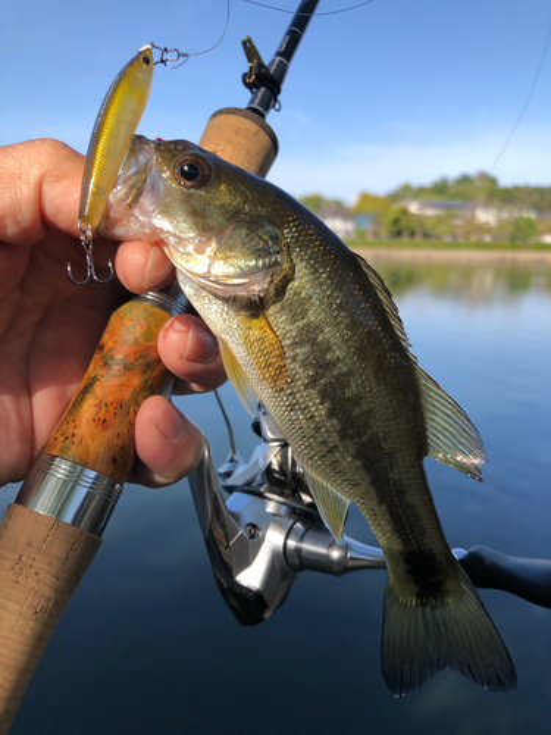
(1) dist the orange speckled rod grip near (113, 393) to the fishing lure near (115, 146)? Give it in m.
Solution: 0.067
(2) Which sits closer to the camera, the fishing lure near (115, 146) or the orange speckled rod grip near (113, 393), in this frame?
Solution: fishing lure
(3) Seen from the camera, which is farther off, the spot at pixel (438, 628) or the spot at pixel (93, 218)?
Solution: spot at pixel (438, 628)
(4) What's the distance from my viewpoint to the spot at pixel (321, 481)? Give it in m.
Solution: 0.170
